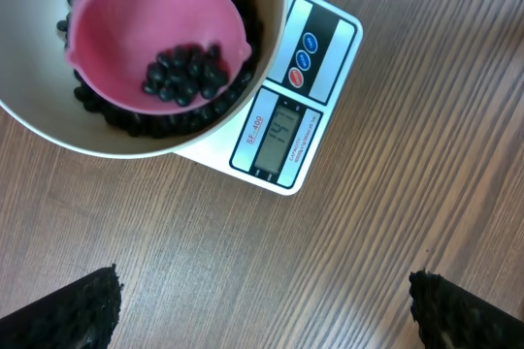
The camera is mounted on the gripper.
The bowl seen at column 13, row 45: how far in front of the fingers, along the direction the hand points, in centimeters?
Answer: 12.5 centimeters
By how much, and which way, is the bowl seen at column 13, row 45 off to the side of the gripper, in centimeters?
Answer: left by 15.1 centimeters
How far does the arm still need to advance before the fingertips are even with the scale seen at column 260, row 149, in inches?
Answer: 6.5 inches
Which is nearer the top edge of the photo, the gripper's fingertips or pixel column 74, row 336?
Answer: the gripper's fingertips
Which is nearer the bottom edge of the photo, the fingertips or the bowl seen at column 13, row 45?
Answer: the fingertips
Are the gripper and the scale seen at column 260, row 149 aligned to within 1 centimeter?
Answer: nope
